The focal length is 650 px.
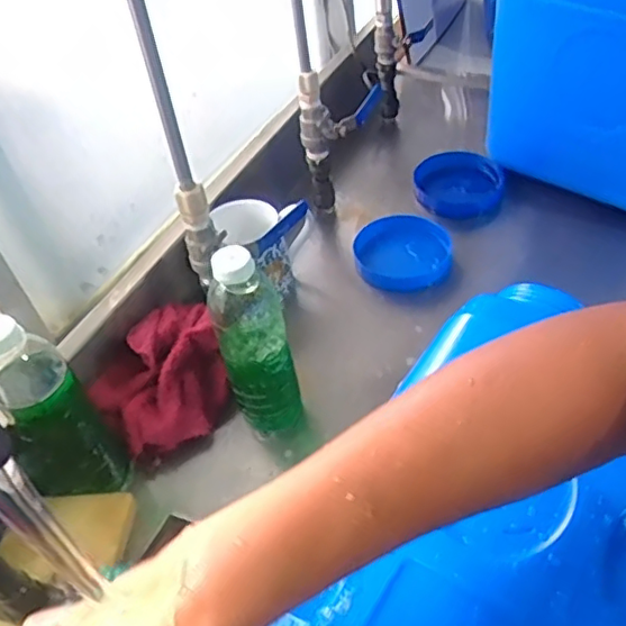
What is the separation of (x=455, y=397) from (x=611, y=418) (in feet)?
0.23

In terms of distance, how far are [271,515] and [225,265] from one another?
284 millimetres

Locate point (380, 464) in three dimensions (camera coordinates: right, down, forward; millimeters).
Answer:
(30, 66, 285)

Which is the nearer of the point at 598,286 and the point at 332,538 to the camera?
the point at 332,538

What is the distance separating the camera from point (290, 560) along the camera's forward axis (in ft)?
0.90

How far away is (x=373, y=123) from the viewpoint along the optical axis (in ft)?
3.37

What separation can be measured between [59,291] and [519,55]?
1.975ft

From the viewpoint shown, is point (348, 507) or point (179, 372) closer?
point (348, 507)

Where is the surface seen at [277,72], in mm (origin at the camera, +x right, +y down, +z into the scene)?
(-40, -280, 760)

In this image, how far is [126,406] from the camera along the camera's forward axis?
653 millimetres

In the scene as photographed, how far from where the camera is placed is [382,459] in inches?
11.27

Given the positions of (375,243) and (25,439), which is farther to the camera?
(375,243)

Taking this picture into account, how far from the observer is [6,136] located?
62.5cm

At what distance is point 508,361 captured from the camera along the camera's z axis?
0.981 feet

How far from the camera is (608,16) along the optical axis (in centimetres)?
65.0

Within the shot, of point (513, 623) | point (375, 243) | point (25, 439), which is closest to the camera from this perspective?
point (513, 623)

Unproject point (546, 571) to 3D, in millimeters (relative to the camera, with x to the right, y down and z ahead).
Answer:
(129, 142, 350)

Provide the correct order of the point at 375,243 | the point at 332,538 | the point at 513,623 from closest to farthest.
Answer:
the point at 332,538 → the point at 513,623 → the point at 375,243

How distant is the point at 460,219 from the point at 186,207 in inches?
15.59

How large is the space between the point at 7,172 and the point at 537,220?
2.003 feet

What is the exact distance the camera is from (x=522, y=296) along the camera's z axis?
0.53 metres

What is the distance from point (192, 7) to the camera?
2.489ft

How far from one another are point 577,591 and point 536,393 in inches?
5.29
